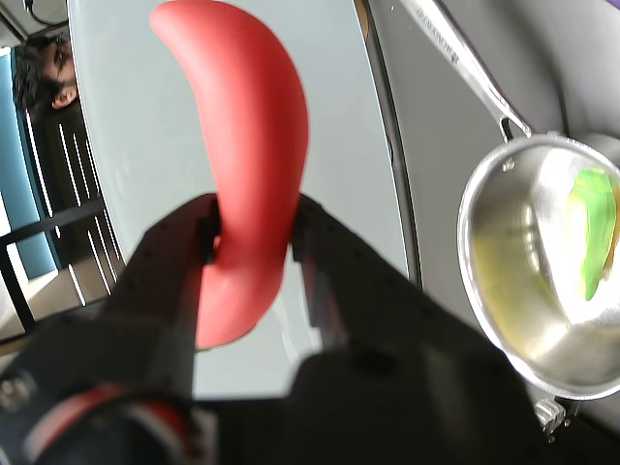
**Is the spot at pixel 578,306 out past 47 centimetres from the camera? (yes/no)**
no

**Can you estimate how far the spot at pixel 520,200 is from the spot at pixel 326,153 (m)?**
Best guess: 0.277 metres.

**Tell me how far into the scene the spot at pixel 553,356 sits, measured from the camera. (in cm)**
That's 30.9 centimetres.

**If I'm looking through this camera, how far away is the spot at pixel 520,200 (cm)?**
Depth: 35.0 centimetres.

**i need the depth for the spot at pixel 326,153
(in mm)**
Roughly 552 millimetres from the viewpoint.

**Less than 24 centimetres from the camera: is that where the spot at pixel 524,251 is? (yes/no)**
no

